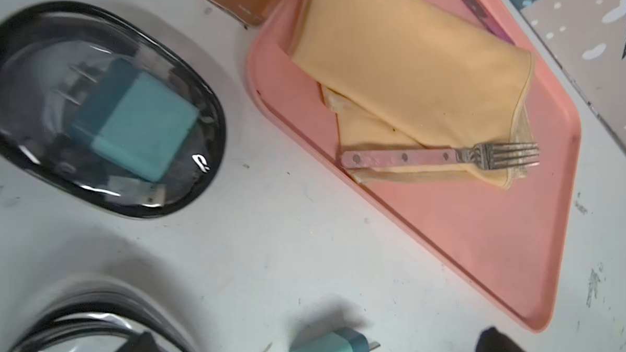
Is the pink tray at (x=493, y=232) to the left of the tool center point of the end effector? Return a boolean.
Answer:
false
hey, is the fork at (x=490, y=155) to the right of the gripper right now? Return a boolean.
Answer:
true
